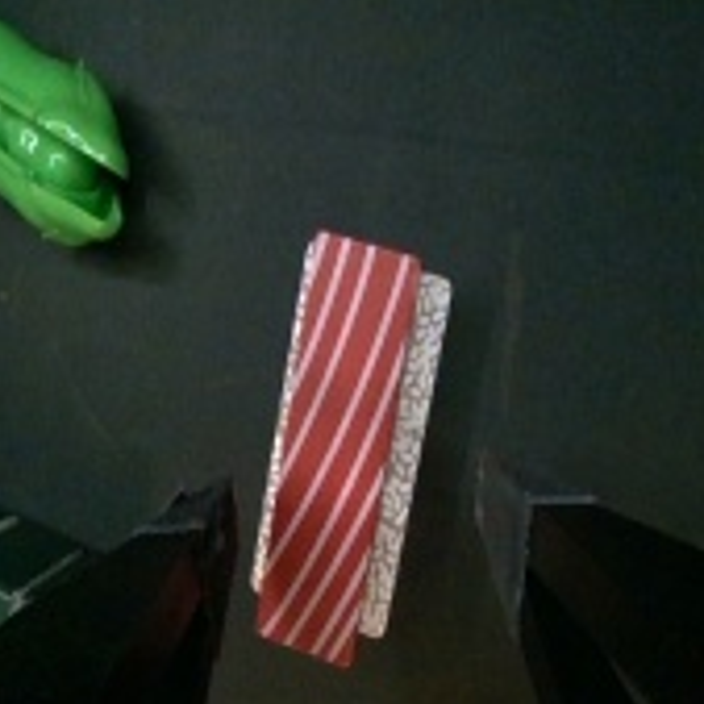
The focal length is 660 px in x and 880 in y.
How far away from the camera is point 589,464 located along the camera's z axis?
0.532ft

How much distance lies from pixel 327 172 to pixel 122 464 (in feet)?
0.274

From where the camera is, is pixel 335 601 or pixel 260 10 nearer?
pixel 335 601

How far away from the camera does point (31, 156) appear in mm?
160

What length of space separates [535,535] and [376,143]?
0.088 meters

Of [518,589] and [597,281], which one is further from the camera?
[597,281]

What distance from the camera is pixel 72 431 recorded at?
0.608ft

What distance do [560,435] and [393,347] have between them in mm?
56

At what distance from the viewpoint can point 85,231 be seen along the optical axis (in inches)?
6.48

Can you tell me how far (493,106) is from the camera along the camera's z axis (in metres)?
0.165

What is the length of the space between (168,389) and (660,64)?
138 millimetres

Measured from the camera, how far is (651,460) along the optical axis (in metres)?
0.160

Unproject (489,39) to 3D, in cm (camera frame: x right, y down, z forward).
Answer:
(3.3, -5.7, 16.5)

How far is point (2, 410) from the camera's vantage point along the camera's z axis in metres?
0.189

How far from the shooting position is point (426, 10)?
16.8 centimetres

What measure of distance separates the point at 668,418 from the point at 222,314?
11.4cm

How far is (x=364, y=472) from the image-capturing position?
0.435ft

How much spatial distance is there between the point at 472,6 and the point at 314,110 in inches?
1.70

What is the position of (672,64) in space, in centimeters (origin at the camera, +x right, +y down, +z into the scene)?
(7.5, -5.0, 15.9)

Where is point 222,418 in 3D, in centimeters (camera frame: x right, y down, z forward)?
(-3.5, 1.4, 17.8)

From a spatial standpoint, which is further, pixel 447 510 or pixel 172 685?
pixel 447 510
